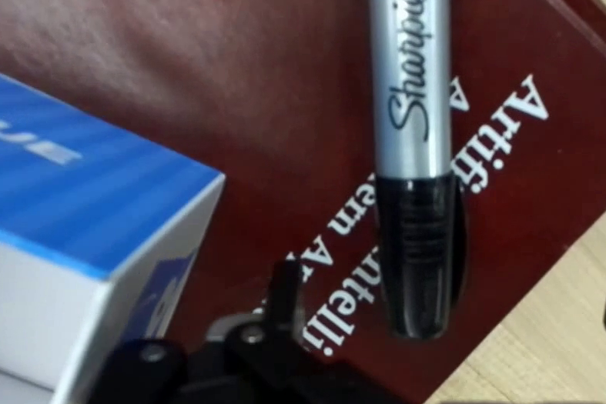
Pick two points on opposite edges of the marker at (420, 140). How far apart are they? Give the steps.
True span ≈ 2.0 cm
Endpoints: (376, 142), (451, 140)
Apparent span = √((451 - 376)² + (142 - 140)²) = 75 px
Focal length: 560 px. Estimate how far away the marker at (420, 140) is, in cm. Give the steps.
Distance = focal length × true span / apparent span = 560 × 2.0 / 75 = 14.9 cm
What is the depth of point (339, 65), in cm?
16.4
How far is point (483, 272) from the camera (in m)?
0.181
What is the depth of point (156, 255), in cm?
10.8
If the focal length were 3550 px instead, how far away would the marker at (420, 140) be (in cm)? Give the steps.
Distance = focal length × true span / apparent span = 3550 × 2.0 / 75 = 94.7 cm
